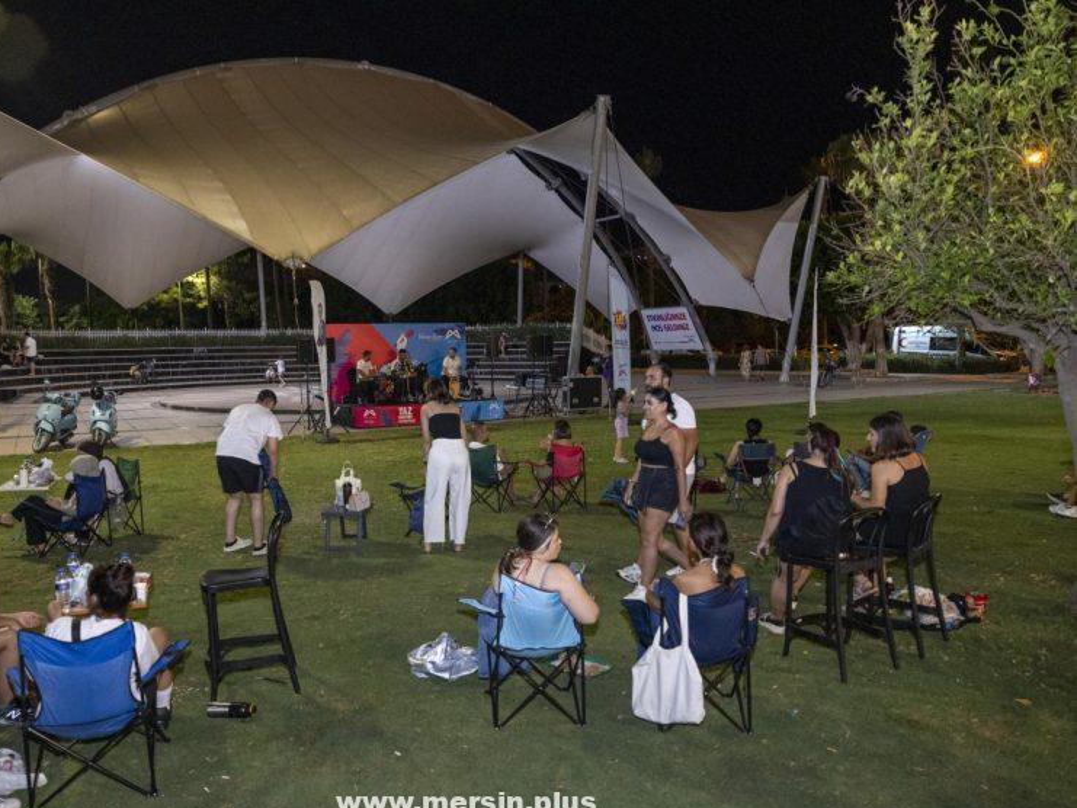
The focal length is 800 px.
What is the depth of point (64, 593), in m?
4.97
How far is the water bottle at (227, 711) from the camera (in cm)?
455.1
